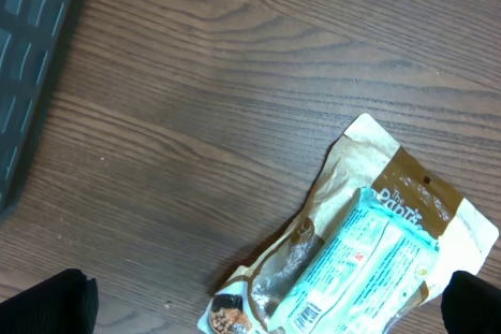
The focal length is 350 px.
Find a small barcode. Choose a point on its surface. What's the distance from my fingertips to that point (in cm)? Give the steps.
Where the fingertips would meet: pixel (254, 290), depth ≈ 9.5 cm
Small barcode: pixel (307, 317), depth ≈ 25.5 cm
Ahead = object depth − fingertip depth = 25.5 − 9.5 = 16.0 cm
Right of the fingertips ≈ 3.7 cm
Down from the fingertips ≈ 7.6 cm
Total distance = √(ahead² + right² + down²) = √(16.0² + 3.7² + 7.6²) = 18.1 cm
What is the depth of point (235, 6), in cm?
29.2
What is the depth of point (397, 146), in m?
0.297
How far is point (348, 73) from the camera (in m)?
0.296
